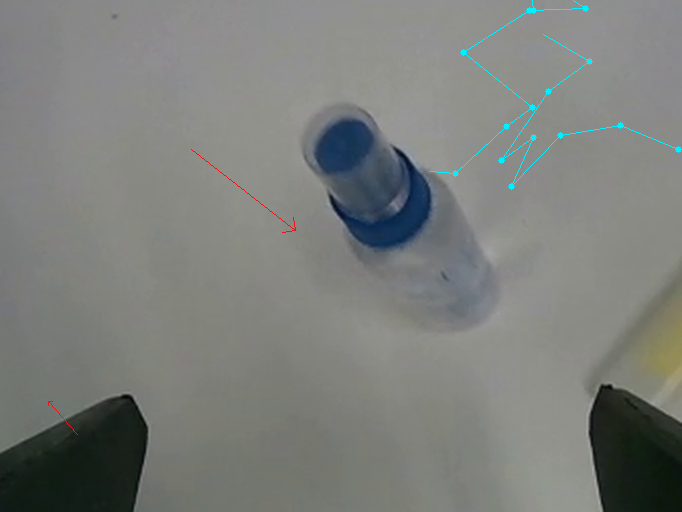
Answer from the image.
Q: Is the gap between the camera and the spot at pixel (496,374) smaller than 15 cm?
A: Nope.
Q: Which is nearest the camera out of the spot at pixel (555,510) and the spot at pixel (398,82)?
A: The spot at pixel (555,510).
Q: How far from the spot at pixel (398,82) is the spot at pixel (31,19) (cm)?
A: ~19 cm.
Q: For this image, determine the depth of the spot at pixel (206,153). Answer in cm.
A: ~34 cm.
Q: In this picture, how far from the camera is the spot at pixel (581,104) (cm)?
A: ~29 cm.
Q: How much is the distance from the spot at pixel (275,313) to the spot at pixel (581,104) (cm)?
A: ~14 cm.
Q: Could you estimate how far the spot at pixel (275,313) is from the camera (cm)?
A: ~31 cm.
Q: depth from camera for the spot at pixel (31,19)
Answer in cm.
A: ~39 cm.
